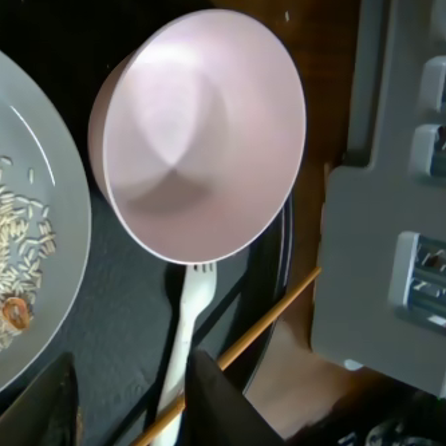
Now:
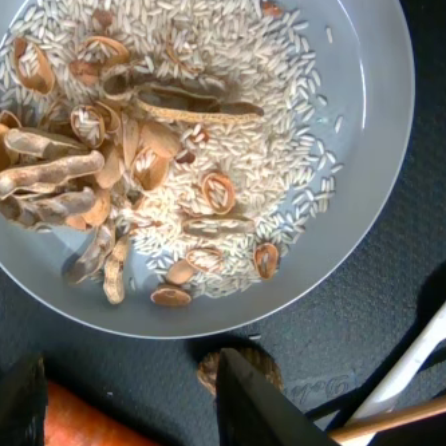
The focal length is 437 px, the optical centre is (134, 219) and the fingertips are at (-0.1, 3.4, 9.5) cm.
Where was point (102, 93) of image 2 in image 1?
out of view
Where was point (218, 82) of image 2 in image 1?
out of view
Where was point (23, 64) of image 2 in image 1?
out of view
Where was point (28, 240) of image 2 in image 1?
out of view
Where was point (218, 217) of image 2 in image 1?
out of view
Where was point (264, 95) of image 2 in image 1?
out of view
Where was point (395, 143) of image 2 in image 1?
[77, 180]
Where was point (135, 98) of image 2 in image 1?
out of view
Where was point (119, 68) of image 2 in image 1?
out of view
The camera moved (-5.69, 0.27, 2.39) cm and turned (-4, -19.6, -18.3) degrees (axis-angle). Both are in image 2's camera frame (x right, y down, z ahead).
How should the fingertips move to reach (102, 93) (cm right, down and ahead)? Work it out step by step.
Match in image 1: out of view, so can't triangulate
Depth ≈ 16.3 cm
Right of the camera = (x - centre x) * depth / focal length = (102 - 134) * 16.3 / 437 = -1.2 cm
Down from the camera = (y - centre y) * depth / focal length = (93 - 219) * 16.3 / 437 = -4.7 cm
From the fingertips = (right, down, depth) - fingertips = (-1.2, -4.7, 16.3) - (-0.1, 3.4, 9.5) = (-1.1, -8.1, 6.8) cm
If I closed now, would that point be between the fingertips? no
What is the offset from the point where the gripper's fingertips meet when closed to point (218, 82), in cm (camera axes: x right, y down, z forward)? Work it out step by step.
Match in image 1: out of view, so can't triangulate
Depth ≈ 16.7 cm
Right of the camera = (x - centre x) * depth / focal length = (218 - 134) * 16.7 / 437 = 3.2 cm
Down from the camera = (y - centre y) * depth / focal length = (82 - 219) * 16.7 / 437 = -5.2 cm
From the fingertips = (right, down, depth) - fingertips = (3.2, -5.2, 16.7) - (-0.1, 3.4, 9.5) = (3.3, -8.6, 7.2) cm
If I closed now, would that point be between the fingertips? no
